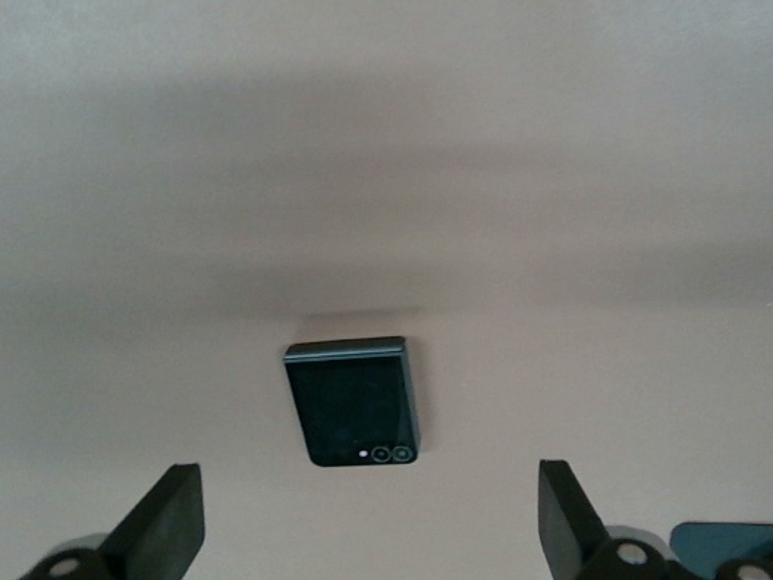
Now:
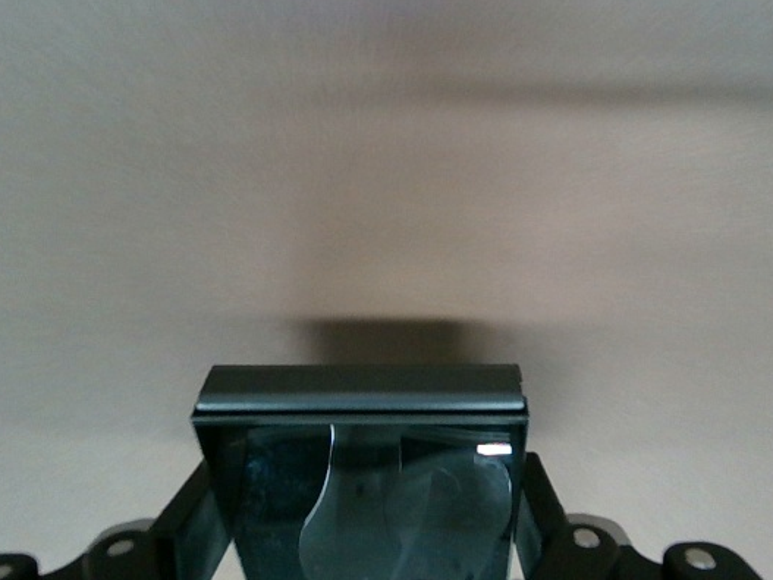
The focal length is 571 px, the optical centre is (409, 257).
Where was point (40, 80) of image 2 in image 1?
[213, 219]
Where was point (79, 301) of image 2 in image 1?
[218, 313]
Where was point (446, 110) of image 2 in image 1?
[369, 223]
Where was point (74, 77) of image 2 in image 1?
[226, 217]
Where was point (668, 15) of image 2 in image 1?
[445, 185]
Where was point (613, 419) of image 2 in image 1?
[470, 364]
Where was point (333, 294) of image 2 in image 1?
[330, 303]
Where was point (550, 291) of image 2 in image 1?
[425, 297]
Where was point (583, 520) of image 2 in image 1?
on the gripper
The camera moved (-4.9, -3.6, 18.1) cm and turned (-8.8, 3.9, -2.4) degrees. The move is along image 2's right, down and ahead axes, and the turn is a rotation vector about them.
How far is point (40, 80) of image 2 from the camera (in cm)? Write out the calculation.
In image 1: (213, 219)
Lens distortion: small
With the camera's turn undone = (213, 219) rotated by (8.8, -3.9, 2.4) degrees = (167, 117)
Parallax in x = 167 − 40 = 127 px
Pixels from centre = 167 − 409 = -242 px
Depth = (focal length × move right − pixels from centre × move ahead) ÷ parallax = (571 × (-4.9) − (-242) × 18.1) ÷ 127 = (-2797.9 − (-4380.2)) ÷ 127 = 1582.3 ÷ 127 = 12.5 cm
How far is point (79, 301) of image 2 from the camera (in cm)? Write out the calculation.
In image 1: (218, 313)
Lens distortion: small
With the camera's turn undone = (218, 313) rotated by (8.8, -3.9, 2.4) degrees = (174, 216)
Parallax in x = 174 − 79 = 95 px
Pixels from centre = 174 − 409 = -235 px
Depth = (focal length × move right − pixels from centre × move ahead) ÷ parallax = (571 × (-4.9) − (-235) × 18.1) ÷ 95 = (-2797.9 − (-4253.5)) ÷ 95 = 1455.6 ÷ 95 = 15.3 cm
